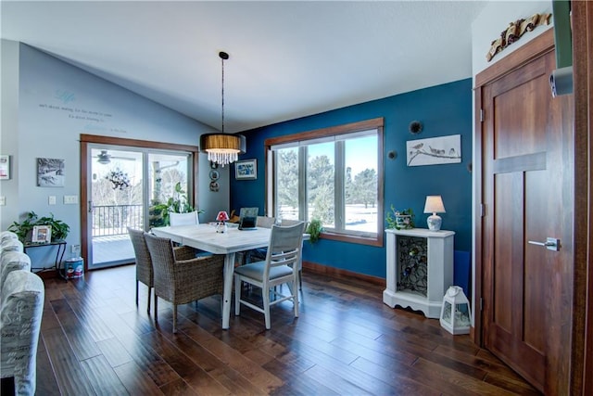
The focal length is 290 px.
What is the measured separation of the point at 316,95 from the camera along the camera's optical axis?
162 inches

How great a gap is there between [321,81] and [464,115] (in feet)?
5.61

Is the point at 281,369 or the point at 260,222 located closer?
the point at 281,369

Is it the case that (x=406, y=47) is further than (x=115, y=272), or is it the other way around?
(x=115, y=272)

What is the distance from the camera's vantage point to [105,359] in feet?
7.22

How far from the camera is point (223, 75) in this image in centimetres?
396

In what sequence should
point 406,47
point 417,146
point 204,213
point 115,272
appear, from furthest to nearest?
point 204,213
point 115,272
point 417,146
point 406,47

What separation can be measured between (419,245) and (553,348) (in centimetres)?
162

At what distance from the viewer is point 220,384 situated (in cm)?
192

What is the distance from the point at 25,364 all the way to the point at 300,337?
6.03 feet

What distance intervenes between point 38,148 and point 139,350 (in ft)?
11.9

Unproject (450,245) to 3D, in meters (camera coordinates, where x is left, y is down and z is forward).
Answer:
(-1.59, 0.49, 3.03)

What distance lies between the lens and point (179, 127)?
18.6 ft

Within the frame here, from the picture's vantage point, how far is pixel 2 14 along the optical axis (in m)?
3.27

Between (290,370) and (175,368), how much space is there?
0.82 m

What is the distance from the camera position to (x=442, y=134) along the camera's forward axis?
134 inches

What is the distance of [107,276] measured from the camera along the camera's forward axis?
4.37 meters

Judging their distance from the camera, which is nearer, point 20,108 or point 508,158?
point 508,158

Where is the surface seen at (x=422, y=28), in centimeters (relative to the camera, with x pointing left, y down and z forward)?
(-111, -150, 259)

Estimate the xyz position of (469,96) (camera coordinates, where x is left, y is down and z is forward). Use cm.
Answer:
(-187, -110, 318)

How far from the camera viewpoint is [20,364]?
1197 millimetres

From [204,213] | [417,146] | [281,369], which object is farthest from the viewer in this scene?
[204,213]

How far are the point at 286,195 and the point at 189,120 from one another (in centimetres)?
250
